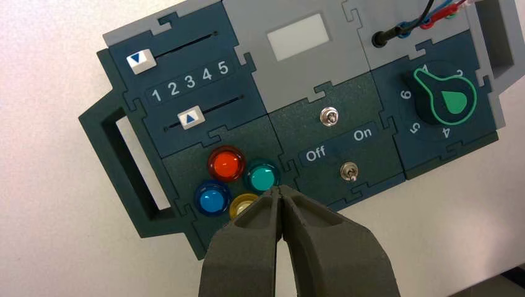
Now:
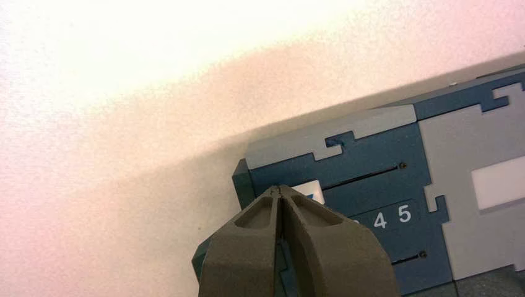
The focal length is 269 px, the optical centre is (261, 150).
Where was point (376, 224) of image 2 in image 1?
[204, 77]
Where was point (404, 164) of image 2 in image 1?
[216, 32]
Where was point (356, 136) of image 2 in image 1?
[179, 15]
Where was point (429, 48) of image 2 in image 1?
out of view
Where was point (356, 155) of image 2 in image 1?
[181, 29]
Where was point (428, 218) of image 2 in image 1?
[241, 69]
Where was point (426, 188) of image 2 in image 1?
[235, 48]
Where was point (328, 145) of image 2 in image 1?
[160, 24]
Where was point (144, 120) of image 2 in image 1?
[54, 48]
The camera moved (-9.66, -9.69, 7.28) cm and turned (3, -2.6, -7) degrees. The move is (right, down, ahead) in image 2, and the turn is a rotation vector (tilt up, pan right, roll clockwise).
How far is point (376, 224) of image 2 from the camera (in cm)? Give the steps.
Same point in image 1: (204, 77)
Lens distortion: small
With the camera's turn undone = (204, 77) rotated by (-3, 2.6, 7) degrees = (226, 87)
Parallax in x = 226 - 376 = -150 px
Pixels from centre = 226 - 261 = -35 px
Depth = (focal length × move right - pixels from centre × move ahead) / parallax = (269 × (-9.66) - (-35) × 7.28) / (-150) = (-2598.54 - (-254.8)) / (-150) = -2343.74 / (-150) = 15.6 cm
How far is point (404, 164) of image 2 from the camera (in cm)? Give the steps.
Same point in image 1: (216, 32)
Lens distortion: small
With the camera's turn undone = (216, 32) rotated by (-3, 2.6, 7) degrees = (243, 45)
Parallax in x = 243 - 404 = -161 px
Pixels from centre = 243 - 261 = -18 px
Depth = (focal length × move right - pixels from centre × move ahead) / parallax = (269 × (-9.66) - (-18) × 7.28) / (-161) = (-2598.54 - (-131.04)) / (-161) = -2467.5 / (-161) = 15.3 cm
